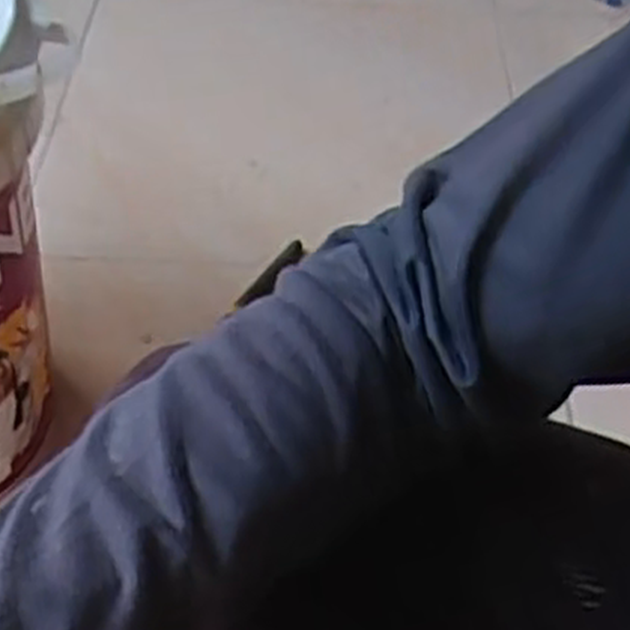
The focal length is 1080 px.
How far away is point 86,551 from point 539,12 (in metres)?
1.342

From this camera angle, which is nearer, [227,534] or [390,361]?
[227,534]

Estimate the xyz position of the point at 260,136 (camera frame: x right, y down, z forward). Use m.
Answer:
(-0.063, -0.206, 1.248)

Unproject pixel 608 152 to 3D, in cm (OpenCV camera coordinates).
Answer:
(8.0, -4.5, 29.8)

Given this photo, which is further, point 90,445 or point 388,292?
point 388,292

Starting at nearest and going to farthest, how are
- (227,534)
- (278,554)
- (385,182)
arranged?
(227,534), (278,554), (385,182)

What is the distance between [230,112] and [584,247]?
0.976 meters

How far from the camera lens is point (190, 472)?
296mm

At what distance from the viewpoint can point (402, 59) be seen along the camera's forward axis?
1367 millimetres

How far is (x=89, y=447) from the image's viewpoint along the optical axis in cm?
30.6

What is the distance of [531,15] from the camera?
1.468 metres

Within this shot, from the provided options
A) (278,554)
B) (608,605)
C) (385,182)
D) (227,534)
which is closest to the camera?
(227,534)

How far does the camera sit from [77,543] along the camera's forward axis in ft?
0.900

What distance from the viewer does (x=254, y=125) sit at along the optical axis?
1254mm

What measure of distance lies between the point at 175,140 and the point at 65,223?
0.192 m

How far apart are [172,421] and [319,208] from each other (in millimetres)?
1004

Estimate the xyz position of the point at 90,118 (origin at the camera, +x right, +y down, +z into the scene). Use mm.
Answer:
(-235, -206, 1134)

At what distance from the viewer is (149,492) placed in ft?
0.947

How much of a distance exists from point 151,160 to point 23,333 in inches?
17.27

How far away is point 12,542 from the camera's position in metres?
0.274

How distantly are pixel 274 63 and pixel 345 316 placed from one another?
101.0cm

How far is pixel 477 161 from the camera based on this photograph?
0.361 m

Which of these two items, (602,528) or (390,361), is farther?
(602,528)
